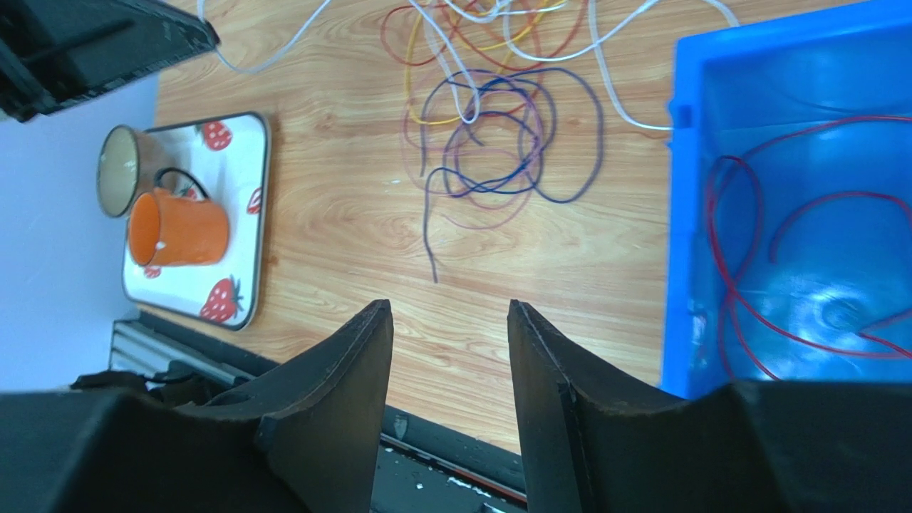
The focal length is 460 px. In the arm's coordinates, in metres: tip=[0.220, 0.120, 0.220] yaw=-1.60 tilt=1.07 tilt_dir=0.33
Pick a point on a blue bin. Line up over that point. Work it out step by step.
Blue bin: pixel (789, 73)
Going straight down, the gripper lands at: (611, 297)
Error right in the picture: about 0.103 m
Error up in the picture: about 0.102 m
Picture right, in the arm's axes = (cos(yaw), sin(yaw)) = (cos(-1.60), sin(-1.60)) = (-0.029, -1.000)
Picture up, in the arm's axes = (-sin(yaw), cos(yaw)) = (1.000, -0.029)
Move = error right * picture right + error up * picture up = 0.103 * (-0.029, -1.000) + 0.102 * (1.000, -0.029) = (0.099, -0.106) m
Target = tip + move = (0.220, 0.120) + (0.099, -0.106) = (0.319, 0.014) m
Length of the move = sqrt(0.099^2 + (-0.106)^2) = 0.145 m
Already lined up (within 0.02 m)? 0.145 >= 0.02, so no
